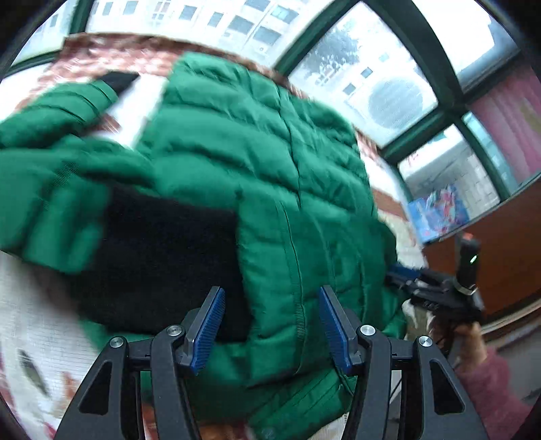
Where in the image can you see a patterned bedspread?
[30, 314]

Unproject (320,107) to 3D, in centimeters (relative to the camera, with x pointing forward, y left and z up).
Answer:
(39.8, -11.3, 28.9)

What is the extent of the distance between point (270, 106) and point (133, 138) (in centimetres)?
24.4

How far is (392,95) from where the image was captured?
522 mm

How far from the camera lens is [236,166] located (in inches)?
8.01

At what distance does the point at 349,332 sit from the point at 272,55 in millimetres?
610

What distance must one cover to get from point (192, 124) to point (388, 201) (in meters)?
0.567

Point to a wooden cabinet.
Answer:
(500,254)

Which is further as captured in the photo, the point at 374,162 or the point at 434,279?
the point at 374,162

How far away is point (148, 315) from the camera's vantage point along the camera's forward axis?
10.7cm

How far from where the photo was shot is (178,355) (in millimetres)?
62

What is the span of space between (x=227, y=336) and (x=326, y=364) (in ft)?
0.316

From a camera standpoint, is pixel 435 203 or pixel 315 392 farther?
pixel 435 203

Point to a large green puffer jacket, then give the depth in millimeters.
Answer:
(256, 156), 225 millimeters

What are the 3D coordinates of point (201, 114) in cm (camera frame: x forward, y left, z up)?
(20.6, 8.1, 14.1)

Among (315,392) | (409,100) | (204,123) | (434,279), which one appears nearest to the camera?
(315,392)

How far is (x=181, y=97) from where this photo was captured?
0.206m

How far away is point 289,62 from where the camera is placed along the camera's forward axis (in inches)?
15.91

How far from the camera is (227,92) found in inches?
9.68

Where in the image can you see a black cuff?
(118,79)

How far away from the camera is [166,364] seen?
0.172ft
